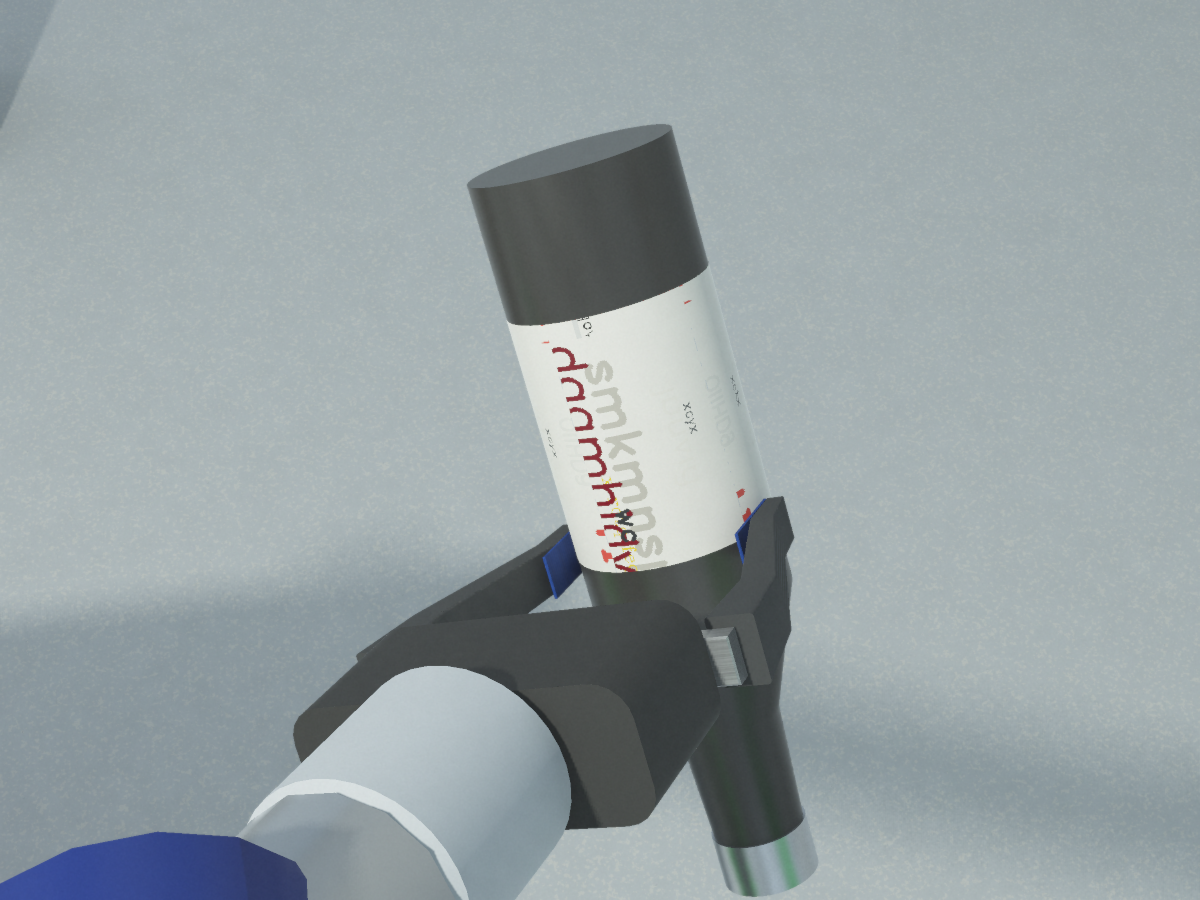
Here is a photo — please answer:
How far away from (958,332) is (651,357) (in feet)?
6.071

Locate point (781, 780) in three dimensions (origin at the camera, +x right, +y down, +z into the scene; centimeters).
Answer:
(5.5, 10.0, 60.5)

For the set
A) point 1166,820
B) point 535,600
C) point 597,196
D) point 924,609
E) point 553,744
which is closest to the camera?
point 553,744

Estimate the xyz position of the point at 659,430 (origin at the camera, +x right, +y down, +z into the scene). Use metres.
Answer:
(0.016, -0.005, 0.555)

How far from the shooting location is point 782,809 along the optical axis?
607mm

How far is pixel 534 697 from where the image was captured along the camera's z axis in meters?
0.458

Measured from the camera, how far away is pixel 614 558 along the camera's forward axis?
0.571 metres

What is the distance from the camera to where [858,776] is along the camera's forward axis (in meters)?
1.915

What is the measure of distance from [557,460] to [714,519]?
1.89 inches

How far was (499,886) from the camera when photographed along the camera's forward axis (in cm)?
42.7

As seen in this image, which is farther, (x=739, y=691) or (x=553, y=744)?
(x=739, y=691)

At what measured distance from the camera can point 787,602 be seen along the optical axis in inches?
20.79

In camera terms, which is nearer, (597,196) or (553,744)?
(553,744)

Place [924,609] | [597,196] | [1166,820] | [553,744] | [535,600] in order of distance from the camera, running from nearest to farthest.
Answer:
[553,744] < [597,196] < [535,600] < [1166,820] < [924,609]

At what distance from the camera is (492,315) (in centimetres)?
235.2

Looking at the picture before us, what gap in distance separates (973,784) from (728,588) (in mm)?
1408

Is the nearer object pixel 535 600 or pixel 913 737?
pixel 535 600

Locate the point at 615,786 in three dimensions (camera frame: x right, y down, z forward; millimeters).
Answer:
(4, 77, 459)

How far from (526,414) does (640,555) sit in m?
1.677

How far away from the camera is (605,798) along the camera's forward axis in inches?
18.15

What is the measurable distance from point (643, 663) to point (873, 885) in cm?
143.4

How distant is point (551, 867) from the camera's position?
1.837m

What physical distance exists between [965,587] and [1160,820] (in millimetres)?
319
